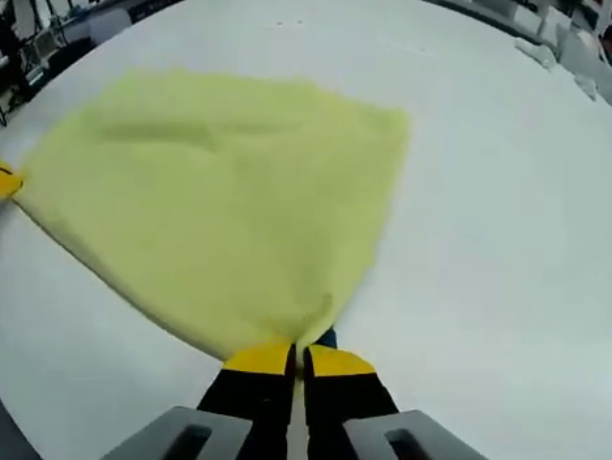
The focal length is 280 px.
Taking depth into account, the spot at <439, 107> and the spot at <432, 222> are 147 mm apart.
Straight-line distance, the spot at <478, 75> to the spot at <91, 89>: 571 mm.
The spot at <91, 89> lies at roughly 275 mm from the camera.
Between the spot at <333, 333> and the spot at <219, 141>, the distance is 150 mm.
